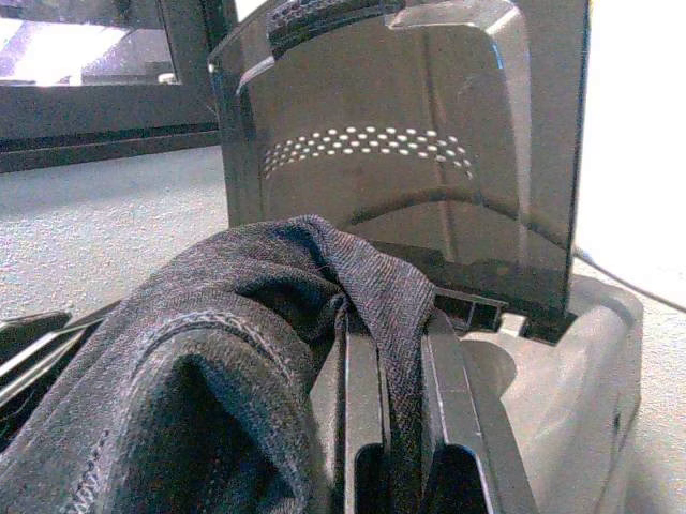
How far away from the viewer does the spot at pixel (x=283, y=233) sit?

Close to 9.9 centimetres.

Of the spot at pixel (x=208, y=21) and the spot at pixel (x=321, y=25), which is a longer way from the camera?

Probably the spot at pixel (x=208, y=21).

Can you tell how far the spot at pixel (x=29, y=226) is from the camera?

55.6 centimetres.

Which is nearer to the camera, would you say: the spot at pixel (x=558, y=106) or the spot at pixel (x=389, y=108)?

Should be the spot at pixel (x=558, y=106).

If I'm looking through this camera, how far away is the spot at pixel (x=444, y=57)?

The depth is 31.4 centimetres.

